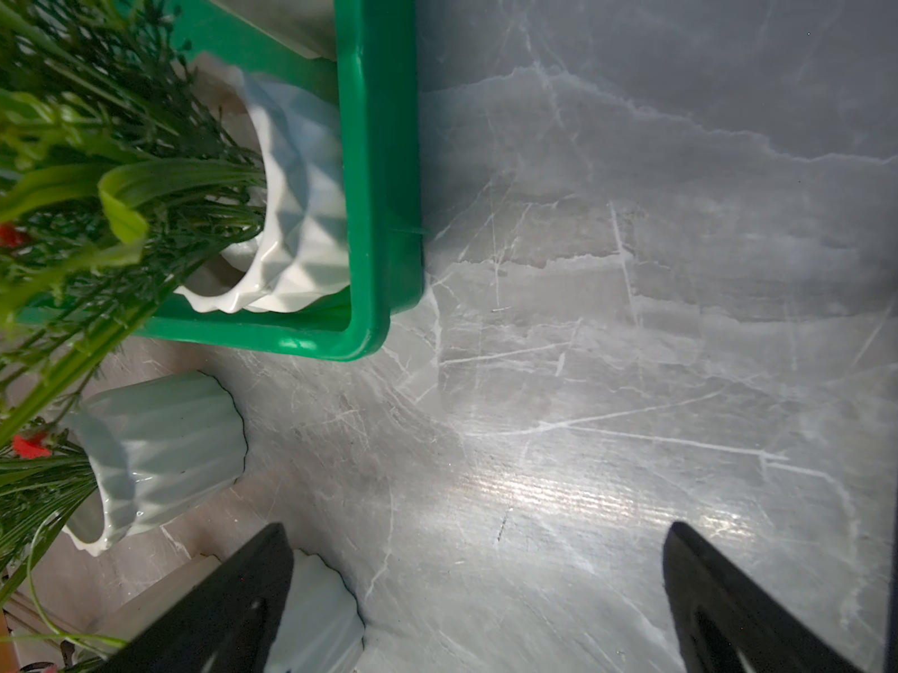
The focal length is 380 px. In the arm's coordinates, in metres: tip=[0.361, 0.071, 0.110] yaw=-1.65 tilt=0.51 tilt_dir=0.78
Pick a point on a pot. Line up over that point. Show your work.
Pot: pixel (159, 433)
Spot straight below the gripper: (557, 412)
Error right in the image ≈ -0.238 m
Error up in the image ≈ -0.031 m
Image right, in the arm's axes = (cos(yaw), sin(yaw)) = (cos(-1.65), sin(-1.65)) = (-0.079, -0.997)
Image up, in the arm's axes = (-sin(yaw), cos(yaw)) = (0.997, -0.079)
Move = error right * image right + error up * image up = -0.238 * (-0.079, -0.997) + (-0.031) * (0.997, -0.079) = (-0.012, 0.240) m
New position = tip + move = (0.361, 0.071) + (-0.012, 0.240) = (0.349, 0.311) m
Length of the move = sqrt((-0.012)^2 + 0.240^2) = 0.240 m
Lined up before moving (within 0.02 m)? 0.240 >= 0.02, so no
